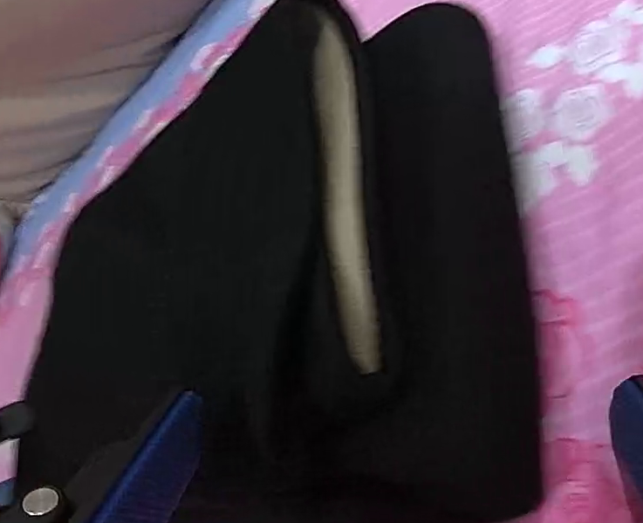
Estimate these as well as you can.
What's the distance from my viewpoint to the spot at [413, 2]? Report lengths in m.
0.256 m

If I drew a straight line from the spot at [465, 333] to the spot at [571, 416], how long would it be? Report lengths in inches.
1.3 in

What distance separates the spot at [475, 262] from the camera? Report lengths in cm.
13.9 cm

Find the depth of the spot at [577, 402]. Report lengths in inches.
4.6 in

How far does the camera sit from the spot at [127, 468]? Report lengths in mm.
89 mm

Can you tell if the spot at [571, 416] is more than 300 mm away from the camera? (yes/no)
No

